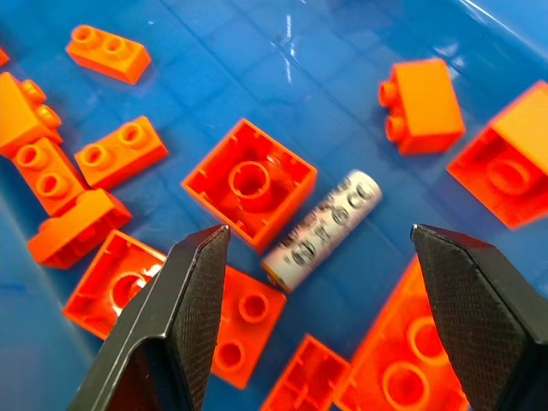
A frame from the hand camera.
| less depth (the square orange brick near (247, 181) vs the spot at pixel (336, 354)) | The spot at pixel (336, 354). |
